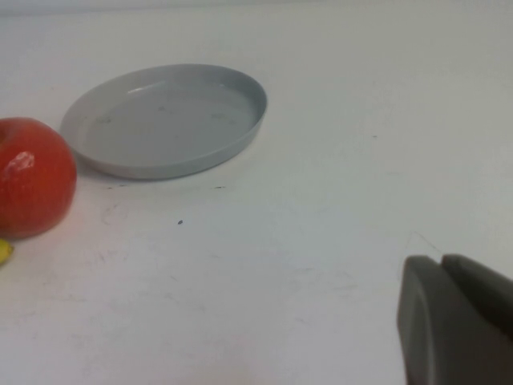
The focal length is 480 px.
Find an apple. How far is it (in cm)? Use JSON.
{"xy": [38, 168], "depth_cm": 31.5}
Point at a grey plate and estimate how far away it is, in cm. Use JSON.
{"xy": [170, 120], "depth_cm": 45.2}
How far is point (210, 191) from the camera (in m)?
0.371
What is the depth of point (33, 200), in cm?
31.4
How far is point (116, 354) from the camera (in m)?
0.263
